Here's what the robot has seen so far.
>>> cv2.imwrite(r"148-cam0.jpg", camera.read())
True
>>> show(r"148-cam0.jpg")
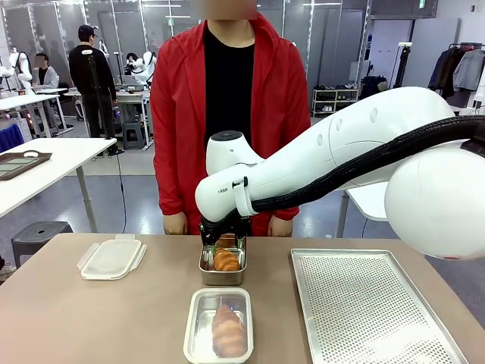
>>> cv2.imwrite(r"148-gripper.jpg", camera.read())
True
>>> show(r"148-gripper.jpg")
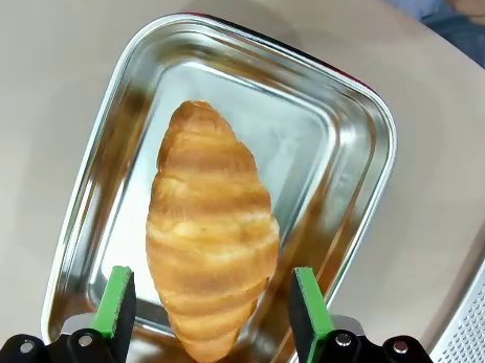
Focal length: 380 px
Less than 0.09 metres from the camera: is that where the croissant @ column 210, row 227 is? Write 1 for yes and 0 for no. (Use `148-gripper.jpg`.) 0
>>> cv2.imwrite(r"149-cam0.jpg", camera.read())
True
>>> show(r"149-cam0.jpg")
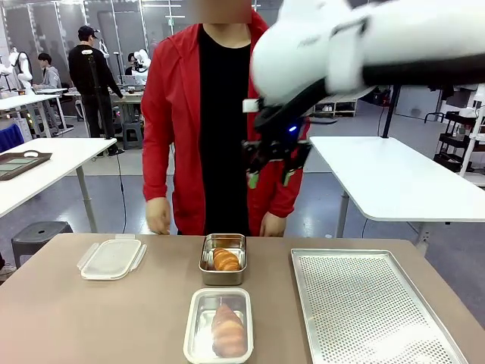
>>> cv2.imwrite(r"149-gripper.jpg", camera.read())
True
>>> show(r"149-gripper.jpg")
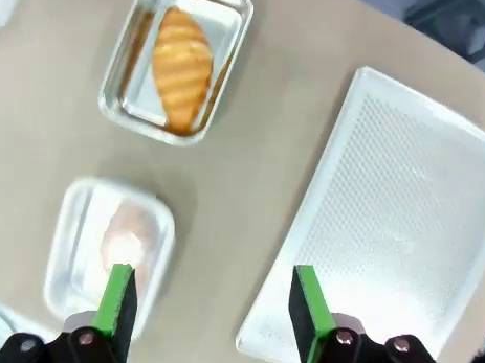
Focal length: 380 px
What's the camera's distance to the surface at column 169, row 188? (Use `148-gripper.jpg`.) ~0.173 metres.
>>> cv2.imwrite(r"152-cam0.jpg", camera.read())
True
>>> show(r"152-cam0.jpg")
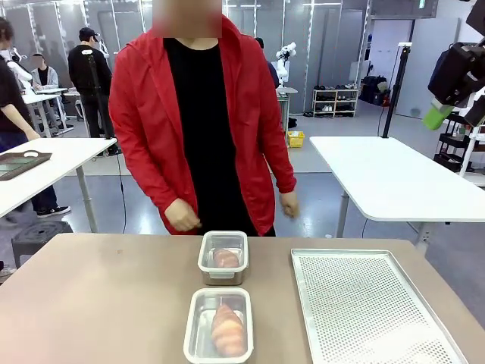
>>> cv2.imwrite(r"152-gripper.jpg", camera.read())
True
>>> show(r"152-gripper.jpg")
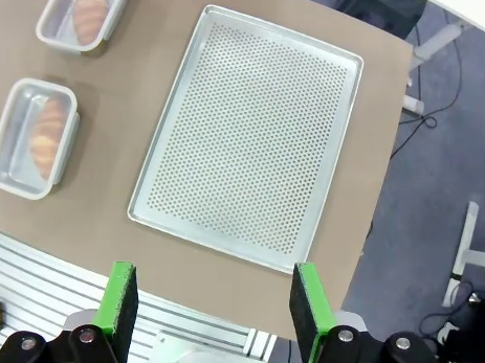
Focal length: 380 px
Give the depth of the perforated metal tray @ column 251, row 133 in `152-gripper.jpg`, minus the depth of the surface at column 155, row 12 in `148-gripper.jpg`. 0.449 metres.
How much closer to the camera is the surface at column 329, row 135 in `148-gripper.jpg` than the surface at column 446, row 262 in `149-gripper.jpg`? 0.273 metres.
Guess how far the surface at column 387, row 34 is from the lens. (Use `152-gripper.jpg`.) ~0.671 metres.
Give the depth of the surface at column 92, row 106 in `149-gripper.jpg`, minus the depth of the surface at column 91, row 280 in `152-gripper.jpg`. -0.288 metres.
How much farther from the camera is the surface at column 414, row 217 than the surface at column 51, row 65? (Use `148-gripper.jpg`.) ~0.046 metres.
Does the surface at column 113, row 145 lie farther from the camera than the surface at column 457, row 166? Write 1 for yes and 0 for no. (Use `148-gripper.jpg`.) 0
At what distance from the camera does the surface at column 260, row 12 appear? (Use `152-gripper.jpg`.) ~0.653 metres.
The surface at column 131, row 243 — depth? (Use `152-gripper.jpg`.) ~0.612 metres.
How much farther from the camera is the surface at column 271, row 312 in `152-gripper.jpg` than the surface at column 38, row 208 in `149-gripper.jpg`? 0.164 metres.
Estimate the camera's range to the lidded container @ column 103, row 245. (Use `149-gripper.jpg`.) ~0.448 metres.
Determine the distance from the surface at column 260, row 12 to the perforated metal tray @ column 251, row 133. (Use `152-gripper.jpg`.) ~0.231 metres.
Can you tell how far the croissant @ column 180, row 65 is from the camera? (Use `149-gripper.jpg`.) ~0.391 metres.
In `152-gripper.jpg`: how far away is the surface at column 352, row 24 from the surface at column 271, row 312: ~0.550 metres.
